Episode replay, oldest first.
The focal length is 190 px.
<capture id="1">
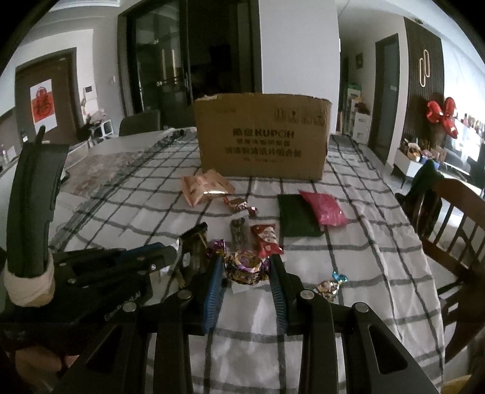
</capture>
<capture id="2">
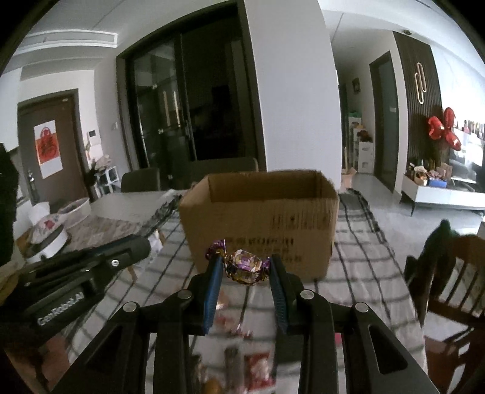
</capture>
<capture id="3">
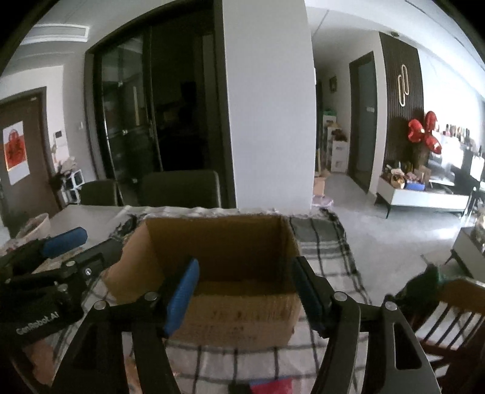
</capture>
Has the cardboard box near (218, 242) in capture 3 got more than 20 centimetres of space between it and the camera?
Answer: yes
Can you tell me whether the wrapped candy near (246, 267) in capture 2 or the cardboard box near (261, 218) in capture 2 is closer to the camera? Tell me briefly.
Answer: the wrapped candy
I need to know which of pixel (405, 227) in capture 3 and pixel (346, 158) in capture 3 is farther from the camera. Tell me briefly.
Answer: My answer is pixel (346, 158) in capture 3.
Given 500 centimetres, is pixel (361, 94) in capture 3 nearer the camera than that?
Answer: yes
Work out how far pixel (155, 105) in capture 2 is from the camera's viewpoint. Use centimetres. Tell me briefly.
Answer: I'd say 153.1 centimetres.
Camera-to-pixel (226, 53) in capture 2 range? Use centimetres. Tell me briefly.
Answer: Close to 121.7 centimetres.
